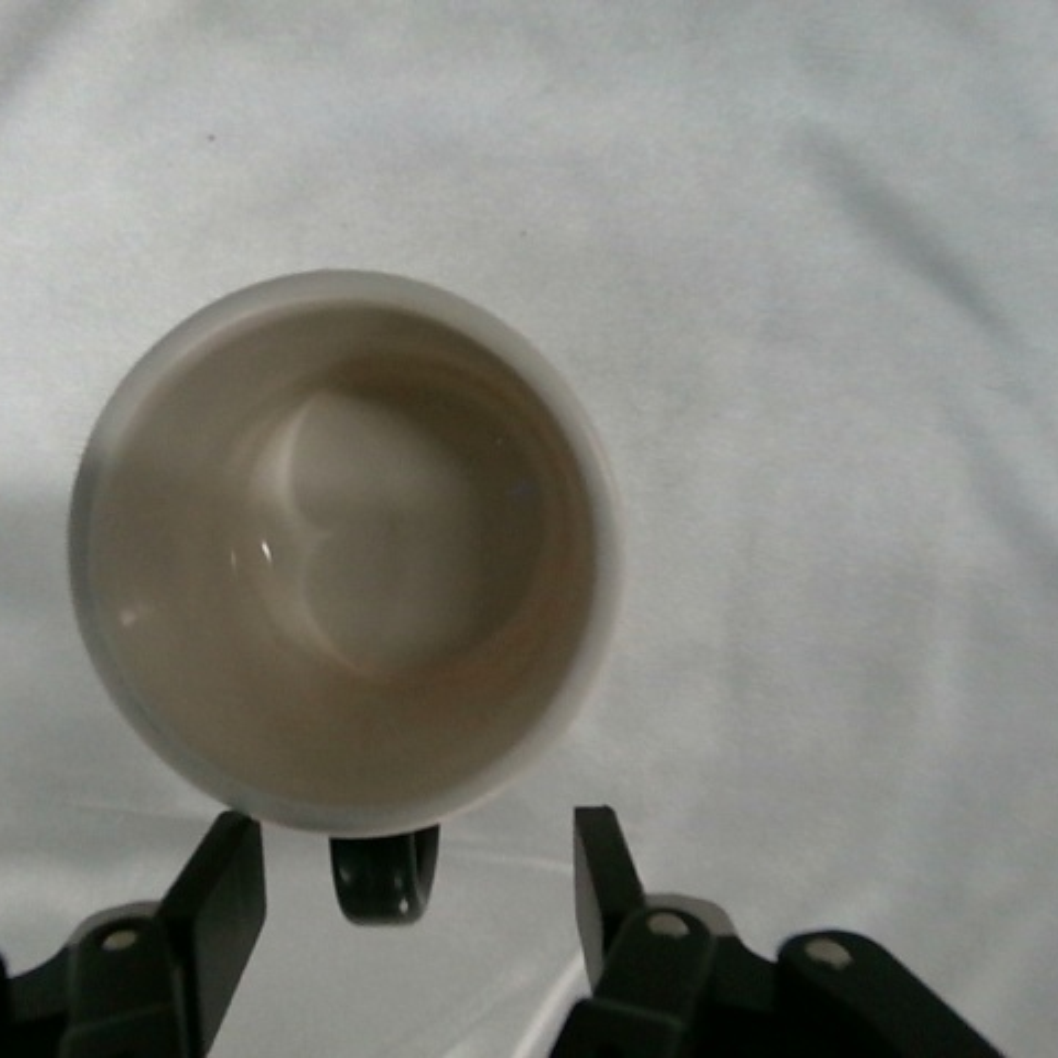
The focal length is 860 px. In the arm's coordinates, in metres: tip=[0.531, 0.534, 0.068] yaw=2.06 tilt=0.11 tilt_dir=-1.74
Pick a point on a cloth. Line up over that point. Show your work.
Cloth: at (838, 263)
Going straight down, the gripper lands at: (418, 842)
Gap right in the image ≈ 0.099 m
Gap up in the image ≈ 0.124 m
Image right, in the arm's axes = (cos(yaw), sin(yaw)) = (cos(2.06), sin(2.06)) = (-0.470, 0.883)
Image up, in the arm's axes = (-sin(yaw), cos(yaw)) = (-0.883, -0.470)
Move = gap right × image right + gap up × image up = 0.099 × (-0.470, 0.883) + 0.124 × (-0.883, -0.470) = (-0.156, 0.029) m
New position = tip + move = (0.531, 0.534) + (-0.156, 0.029) = (0.375, 0.563) m
Distance to move = √((-0.156)² + 0.029²) = 0.159 m
Lined up already (within 0.02 m)? 0.159 ≥ 0.02, so no
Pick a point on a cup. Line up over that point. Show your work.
Cup: at (344, 523)
Going straight down, the gripper lands at: (418, 842)
Gap right in the image ≈ -0.023 m
Gap up in the image ≈ 0.061 m
Image right, in the arm's axes = (cos(yaw), sin(yaw)) = (cos(2.06), sin(2.06)) = (-0.470, 0.883)
Image up, in the arm's axes = (-sin(yaw), cos(yaw)) = (-0.883, -0.470)
Move = gap right × image right + gap up × image up = -0.023 × (-0.470, 0.883) + 0.061 × (-0.883, -0.470) = (-0.043, -0.049) m
New position = tip + move = (0.531, 0.534) + (-0.043, -0.049) = (0.488, 0.485) m
Distance to move = √((-0.043)² + (-0.049)²) = 0.065 m
Lined up already (within 0.02 m)? 0.065 ≥ 0.02, so no
